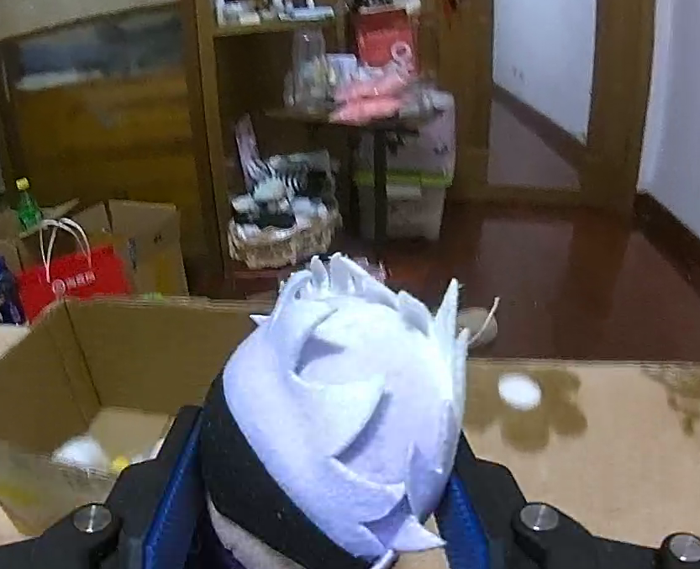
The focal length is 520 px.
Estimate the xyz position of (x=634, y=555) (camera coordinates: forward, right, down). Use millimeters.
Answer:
(67, 47, 44)

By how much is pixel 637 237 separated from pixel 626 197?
0.759 feet

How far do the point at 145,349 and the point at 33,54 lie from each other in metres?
1.40

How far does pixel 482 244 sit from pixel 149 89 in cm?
114.7

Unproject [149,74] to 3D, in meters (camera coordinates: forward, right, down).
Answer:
(1.280, -0.549, -0.585)

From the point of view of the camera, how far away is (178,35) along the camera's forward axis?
1222 millimetres

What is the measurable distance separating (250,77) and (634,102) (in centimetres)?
143.8

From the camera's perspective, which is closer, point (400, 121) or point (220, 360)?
point (220, 360)

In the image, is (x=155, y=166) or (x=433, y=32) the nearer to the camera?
(x=155, y=166)

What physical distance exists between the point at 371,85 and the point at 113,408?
912mm

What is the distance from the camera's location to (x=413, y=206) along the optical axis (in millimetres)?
1577

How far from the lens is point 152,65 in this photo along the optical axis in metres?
1.27

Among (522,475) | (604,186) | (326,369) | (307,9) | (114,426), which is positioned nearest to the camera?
(326,369)

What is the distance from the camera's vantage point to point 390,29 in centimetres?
151.6

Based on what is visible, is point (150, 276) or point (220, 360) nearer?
point (220, 360)

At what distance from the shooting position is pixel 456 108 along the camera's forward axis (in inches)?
70.55

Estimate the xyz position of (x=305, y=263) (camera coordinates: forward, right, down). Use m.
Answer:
(1.307, -0.112, -0.053)

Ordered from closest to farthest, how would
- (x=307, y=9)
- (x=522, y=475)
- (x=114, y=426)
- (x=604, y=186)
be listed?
1. (x=522, y=475)
2. (x=114, y=426)
3. (x=307, y=9)
4. (x=604, y=186)

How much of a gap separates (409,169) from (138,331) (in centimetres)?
125.7

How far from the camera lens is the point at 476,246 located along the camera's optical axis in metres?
1.68

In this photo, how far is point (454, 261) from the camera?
1587 mm

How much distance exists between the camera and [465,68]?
171.2 cm

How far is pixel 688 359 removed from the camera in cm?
117.2
